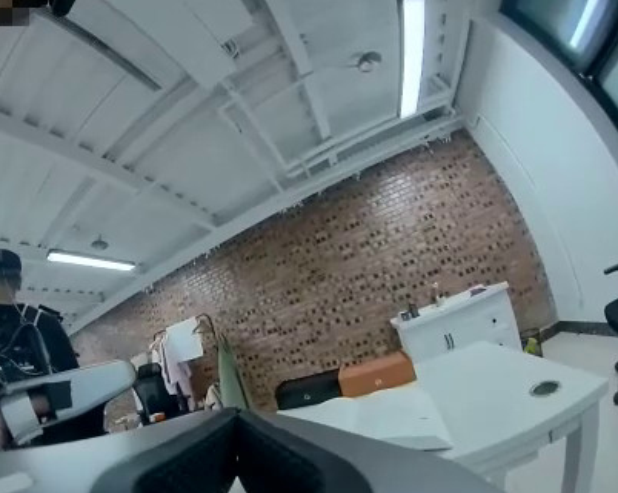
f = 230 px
the spot at pixel column 400, row 108 range from camera	2.08m
range to the spot at pixel column 279, row 398	0.72m
the spot at pixel column 189, row 171 → the spot at pixel column 206, row 311 length	1.78m
the spot at pixel column 338, row 146 distance from viewpoint	2.52m
the spot at pixel column 189, row 171 camera depth	2.23m
measured distance the spot at pixel column 279, row 398 to the spot at pixel column 400, row 108	2.45m
